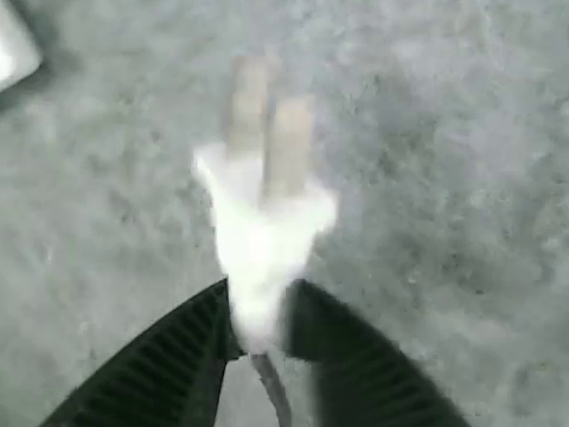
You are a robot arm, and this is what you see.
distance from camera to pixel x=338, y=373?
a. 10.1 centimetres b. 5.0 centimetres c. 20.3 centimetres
a.
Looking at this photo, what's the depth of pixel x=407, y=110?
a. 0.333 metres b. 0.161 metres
b.
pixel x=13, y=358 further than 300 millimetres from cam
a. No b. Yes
a.
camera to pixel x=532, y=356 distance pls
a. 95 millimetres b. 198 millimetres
b.
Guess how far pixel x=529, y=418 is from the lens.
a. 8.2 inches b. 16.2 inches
a.
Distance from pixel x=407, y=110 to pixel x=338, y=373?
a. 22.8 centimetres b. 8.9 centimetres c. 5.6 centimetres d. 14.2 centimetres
b.
